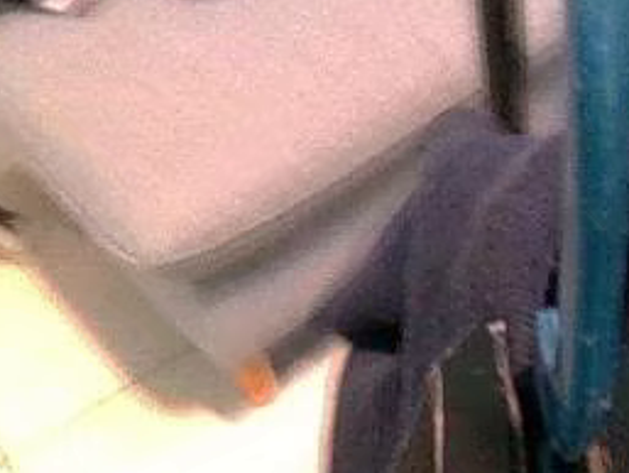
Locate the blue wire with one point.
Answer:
(586,60)

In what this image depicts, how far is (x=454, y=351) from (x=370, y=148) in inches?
30.05

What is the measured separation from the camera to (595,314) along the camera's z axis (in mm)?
67

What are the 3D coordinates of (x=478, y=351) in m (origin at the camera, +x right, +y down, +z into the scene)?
(0.015, 0.010, 0.089)

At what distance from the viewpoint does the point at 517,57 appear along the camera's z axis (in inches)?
13.68

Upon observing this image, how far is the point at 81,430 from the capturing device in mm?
1058

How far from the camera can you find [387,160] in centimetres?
85.4

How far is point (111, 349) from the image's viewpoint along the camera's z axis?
44.38 inches

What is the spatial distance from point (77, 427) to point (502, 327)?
1.020 meters

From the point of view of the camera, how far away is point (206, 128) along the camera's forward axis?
874 millimetres

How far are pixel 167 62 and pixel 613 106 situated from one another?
2.965ft

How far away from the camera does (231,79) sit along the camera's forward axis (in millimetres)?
910

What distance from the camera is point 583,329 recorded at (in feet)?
0.222

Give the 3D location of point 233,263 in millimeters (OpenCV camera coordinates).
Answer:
(-64, 22, 831)
